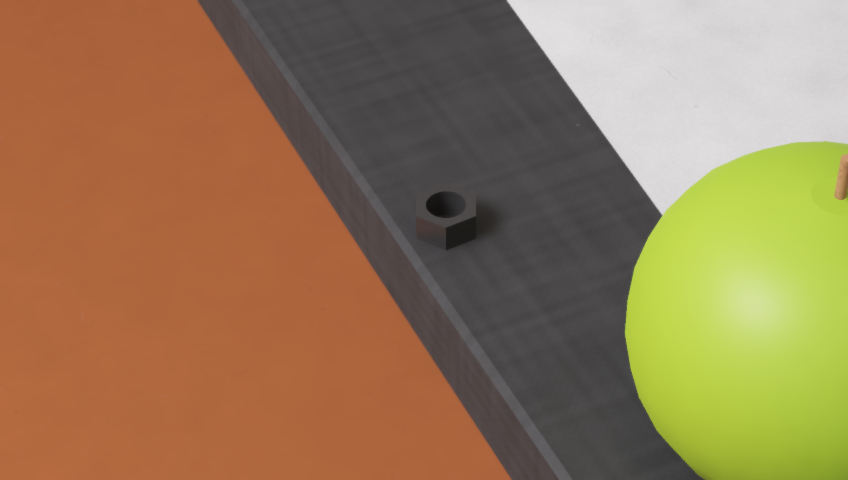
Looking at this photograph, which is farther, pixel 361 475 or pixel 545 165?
pixel 361 475

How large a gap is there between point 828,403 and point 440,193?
15.2 centimetres

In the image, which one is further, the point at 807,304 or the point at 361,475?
the point at 361,475

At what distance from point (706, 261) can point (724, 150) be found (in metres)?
0.138

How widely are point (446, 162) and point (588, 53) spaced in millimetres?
66

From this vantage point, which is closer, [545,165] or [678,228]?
[678,228]

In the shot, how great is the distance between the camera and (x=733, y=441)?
36.2cm

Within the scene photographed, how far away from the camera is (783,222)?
360 millimetres

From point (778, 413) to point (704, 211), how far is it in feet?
0.153

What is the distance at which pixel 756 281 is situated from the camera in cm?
35.5

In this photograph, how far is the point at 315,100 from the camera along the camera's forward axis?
517 mm

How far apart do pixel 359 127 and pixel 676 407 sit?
169 mm

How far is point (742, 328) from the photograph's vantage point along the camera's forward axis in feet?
1.162

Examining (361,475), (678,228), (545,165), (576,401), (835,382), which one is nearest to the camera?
(835,382)

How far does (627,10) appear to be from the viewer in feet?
1.794

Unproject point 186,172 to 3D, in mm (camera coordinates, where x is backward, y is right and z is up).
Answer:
(-1837, -249, 71)

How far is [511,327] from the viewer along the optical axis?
0.446 metres

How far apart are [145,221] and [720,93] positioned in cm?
131.9

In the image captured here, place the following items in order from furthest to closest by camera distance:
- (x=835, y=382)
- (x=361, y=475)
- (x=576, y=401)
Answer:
1. (x=361, y=475)
2. (x=576, y=401)
3. (x=835, y=382)

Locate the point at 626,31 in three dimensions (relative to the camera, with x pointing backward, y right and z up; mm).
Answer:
(-539, 62, 64)

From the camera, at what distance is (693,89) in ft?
1.695

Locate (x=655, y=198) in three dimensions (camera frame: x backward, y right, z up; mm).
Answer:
(-481, 64, 11)

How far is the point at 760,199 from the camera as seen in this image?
0.366m
